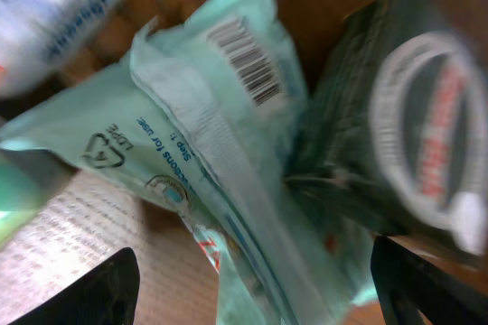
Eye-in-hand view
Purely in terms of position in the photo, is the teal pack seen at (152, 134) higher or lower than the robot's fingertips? higher
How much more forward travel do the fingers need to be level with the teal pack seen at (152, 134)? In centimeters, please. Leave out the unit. 0.6
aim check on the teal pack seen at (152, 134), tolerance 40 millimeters no
